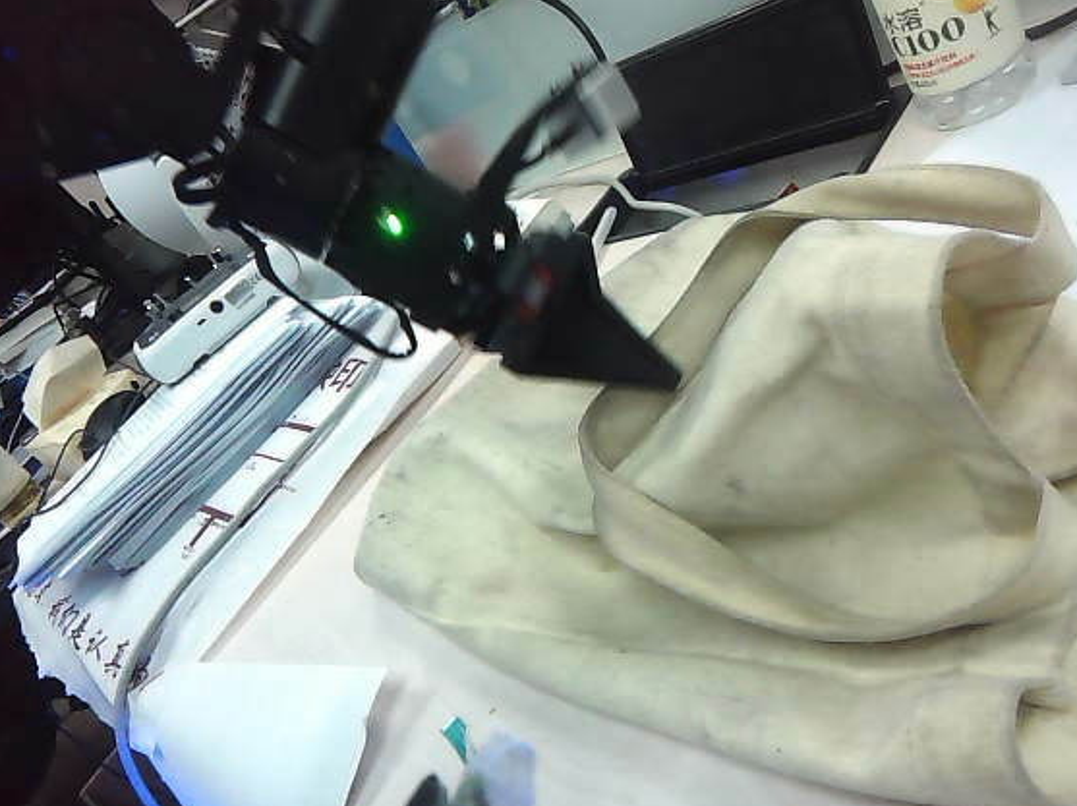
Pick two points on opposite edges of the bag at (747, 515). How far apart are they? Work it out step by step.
True size ≈ 18.6 cm
Edge pixels: (747, 215), (747, 760)
Apparent size = 760 - 215 = 545 px
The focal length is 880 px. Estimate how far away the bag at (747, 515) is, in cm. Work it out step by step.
Depth = focal length * true size / apparent size = 880 * 18.6 / 545 = 30.0 cm
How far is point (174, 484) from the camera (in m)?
0.714
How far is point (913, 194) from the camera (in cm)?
28.6
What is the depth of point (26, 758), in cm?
171.5
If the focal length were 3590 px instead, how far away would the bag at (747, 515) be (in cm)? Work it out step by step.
Depth = focal length * true size / apparent size = 3590 * 18.6 / 545 = 122.5 cm
